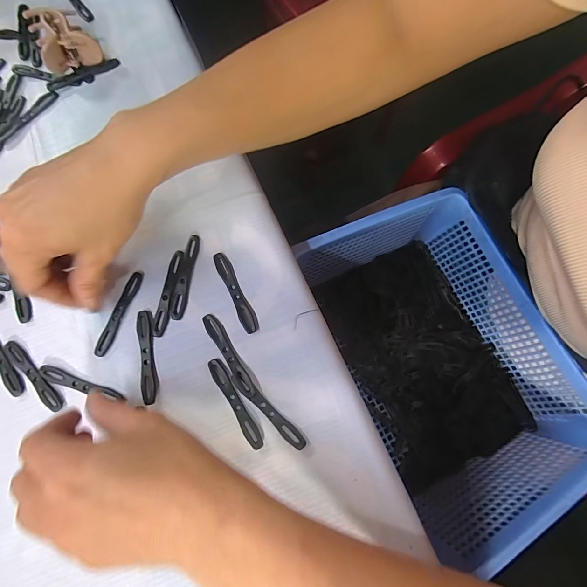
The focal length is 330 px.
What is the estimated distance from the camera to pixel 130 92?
29.7 cm

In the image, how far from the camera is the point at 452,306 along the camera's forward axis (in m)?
0.413

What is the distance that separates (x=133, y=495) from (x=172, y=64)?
1.151 feet

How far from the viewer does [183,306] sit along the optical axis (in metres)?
0.252

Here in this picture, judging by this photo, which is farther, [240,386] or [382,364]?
[382,364]

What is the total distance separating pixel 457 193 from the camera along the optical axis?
0.374 meters

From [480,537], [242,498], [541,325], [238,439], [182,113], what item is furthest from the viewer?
[541,325]

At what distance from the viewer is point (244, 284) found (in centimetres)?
25.8

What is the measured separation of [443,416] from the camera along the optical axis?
380 millimetres

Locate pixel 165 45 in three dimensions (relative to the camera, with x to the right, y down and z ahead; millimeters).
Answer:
(-122, -236, 302)

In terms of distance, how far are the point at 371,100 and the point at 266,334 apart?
0.202 metres

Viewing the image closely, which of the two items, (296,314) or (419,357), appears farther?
(419,357)

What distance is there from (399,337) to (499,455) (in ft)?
0.525

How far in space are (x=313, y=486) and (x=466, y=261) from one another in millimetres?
302

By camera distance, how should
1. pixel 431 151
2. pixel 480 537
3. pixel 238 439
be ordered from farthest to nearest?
1. pixel 431 151
2. pixel 480 537
3. pixel 238 439

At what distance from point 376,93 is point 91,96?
25.7 centimetres

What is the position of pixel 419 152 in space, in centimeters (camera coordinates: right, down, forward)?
(17.7, -19.9, 47.0)

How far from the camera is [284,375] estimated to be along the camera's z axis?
0.242 metres

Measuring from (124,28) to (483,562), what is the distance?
0.562 meters

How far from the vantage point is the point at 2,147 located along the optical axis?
0.915 ft

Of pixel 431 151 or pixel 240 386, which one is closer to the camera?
pixel 240 386

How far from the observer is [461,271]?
1.319 ft

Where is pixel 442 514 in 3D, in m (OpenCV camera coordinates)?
(0.141, 0.210, 0.326)
